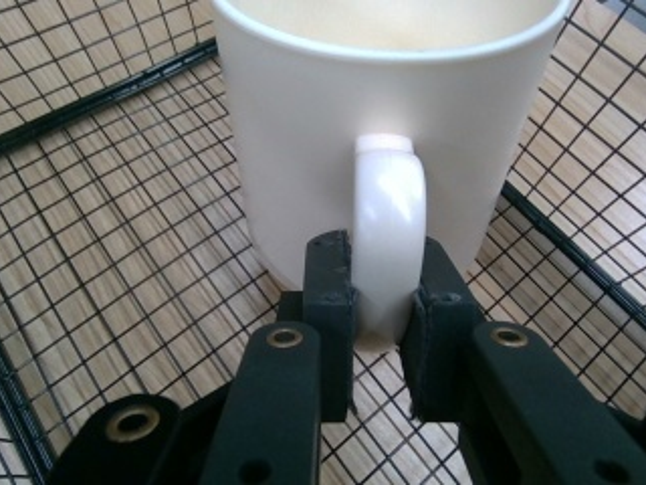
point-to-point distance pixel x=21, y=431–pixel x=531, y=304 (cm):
19.0
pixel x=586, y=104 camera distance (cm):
22.7
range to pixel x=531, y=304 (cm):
17.4
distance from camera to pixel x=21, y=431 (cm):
14.7
